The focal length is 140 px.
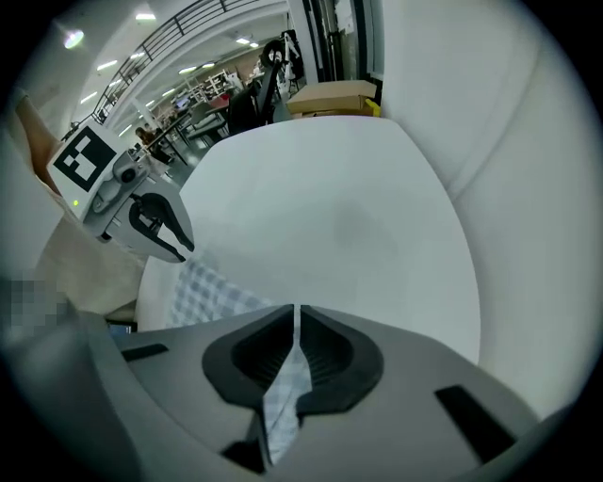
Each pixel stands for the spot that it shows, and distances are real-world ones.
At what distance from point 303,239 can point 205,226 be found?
0.183 metres

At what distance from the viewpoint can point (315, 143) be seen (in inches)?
11.17

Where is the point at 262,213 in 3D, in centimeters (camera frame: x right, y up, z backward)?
(-5.7, 3.8, -21.9)

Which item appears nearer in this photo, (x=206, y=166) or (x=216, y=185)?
(x=216, y=185)

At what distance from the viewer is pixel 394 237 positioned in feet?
0.538

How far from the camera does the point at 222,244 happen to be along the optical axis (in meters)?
0.206

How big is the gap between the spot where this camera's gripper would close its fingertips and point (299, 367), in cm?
8.6

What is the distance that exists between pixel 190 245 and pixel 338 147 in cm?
31.9

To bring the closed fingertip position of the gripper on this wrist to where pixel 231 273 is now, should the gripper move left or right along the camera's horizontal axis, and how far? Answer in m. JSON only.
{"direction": "left", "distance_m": 0.085}

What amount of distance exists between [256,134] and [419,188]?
0.442m

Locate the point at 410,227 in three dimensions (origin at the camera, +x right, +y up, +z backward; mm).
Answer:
(153, 14, -165)

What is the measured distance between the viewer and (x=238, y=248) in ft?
0.649

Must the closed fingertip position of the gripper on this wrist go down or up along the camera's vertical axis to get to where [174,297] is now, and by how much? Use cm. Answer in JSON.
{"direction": "down", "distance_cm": 4.4}

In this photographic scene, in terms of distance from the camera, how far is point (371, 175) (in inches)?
8.46

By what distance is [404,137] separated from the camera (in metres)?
0.254

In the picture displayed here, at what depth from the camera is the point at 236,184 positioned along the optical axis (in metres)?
0.267

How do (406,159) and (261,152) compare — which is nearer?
(406,159)

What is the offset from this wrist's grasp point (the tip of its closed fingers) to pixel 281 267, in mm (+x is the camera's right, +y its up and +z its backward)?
(-15, 15, -67)

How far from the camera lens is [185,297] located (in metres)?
0.174

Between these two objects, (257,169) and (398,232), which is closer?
(398,232)

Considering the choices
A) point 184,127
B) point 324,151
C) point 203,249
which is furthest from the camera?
point 184,127

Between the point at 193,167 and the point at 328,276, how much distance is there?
2943 millimetres

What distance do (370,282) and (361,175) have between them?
174mm

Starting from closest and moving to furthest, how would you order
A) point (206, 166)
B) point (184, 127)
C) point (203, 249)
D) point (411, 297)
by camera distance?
point (411, 297)
point (203, 249)
point (206, 166)
point (184, 127)

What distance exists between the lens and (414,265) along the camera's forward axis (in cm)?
14.4

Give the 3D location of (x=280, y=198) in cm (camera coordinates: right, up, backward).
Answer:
(-3.0, 6.4, -22.6)

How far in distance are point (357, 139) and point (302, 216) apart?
237 mm
